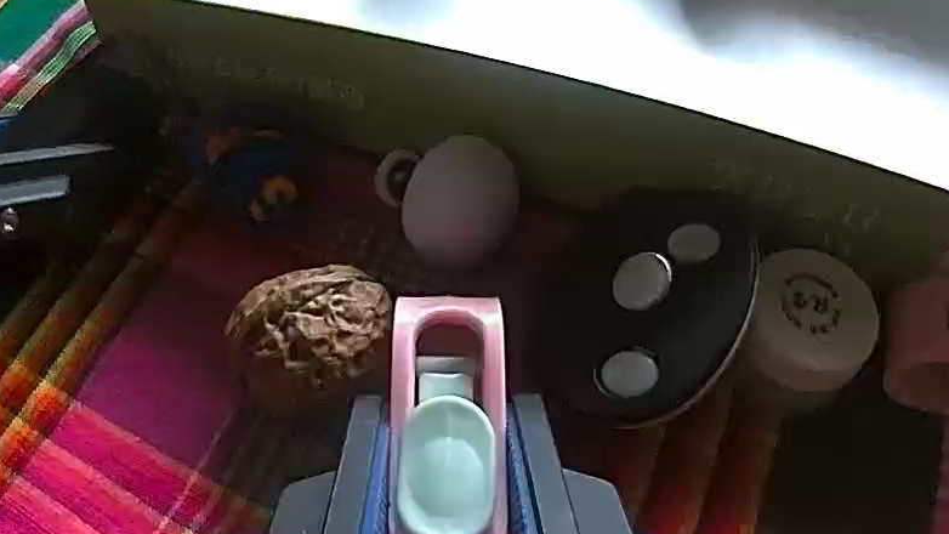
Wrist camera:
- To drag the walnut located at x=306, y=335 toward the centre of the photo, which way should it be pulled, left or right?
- right
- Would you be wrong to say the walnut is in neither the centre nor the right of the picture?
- no
